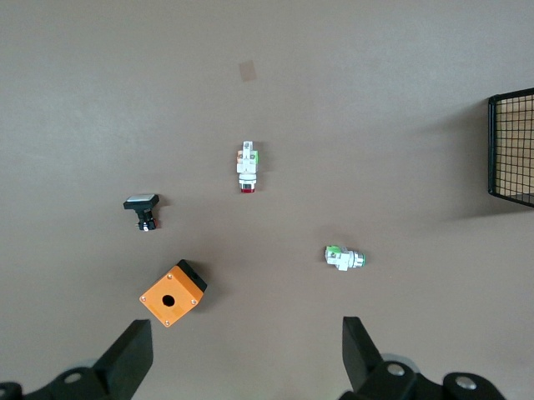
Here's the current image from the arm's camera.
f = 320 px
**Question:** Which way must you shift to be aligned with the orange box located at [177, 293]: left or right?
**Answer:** Left.

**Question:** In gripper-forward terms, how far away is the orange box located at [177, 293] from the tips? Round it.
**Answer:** 0.36 metres.

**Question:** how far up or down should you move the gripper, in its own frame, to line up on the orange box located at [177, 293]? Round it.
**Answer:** Down 0.12 metres.

